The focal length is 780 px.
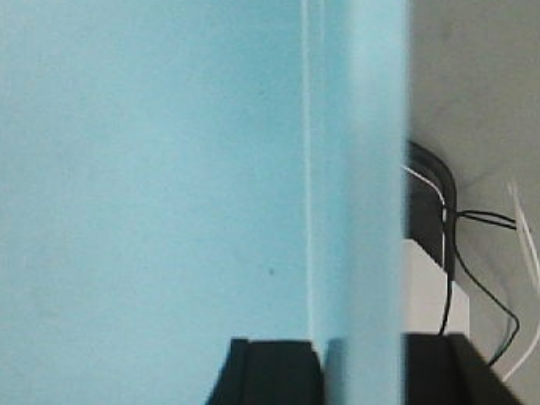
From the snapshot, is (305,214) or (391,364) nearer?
(391,364)

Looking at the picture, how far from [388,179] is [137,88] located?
11.3 cm

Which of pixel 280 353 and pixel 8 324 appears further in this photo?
pixel 8 324

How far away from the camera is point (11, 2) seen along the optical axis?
0.181m

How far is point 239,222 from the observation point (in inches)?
7.55

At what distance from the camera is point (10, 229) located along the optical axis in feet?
0.631

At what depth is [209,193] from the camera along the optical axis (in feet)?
0.623

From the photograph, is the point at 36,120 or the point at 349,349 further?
the point at 36,120

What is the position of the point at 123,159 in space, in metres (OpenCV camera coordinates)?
(-0.034, -0.010, 0.188)

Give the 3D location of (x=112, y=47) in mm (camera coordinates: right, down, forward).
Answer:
(-36, -35, 181)

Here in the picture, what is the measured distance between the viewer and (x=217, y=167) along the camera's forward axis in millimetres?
189

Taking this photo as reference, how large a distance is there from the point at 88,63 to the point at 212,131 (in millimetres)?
32

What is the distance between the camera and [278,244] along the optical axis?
195mm

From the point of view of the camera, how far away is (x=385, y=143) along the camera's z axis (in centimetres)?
8.1

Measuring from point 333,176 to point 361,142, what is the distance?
0.084 meters

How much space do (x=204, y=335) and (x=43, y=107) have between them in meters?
0.067

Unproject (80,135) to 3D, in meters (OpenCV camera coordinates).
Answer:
(-0.044, -0.016, 0.186)

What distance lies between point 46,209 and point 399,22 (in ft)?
0.424

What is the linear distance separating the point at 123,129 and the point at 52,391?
0.228 feet

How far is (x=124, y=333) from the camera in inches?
7.78

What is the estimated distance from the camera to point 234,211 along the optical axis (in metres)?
0.191
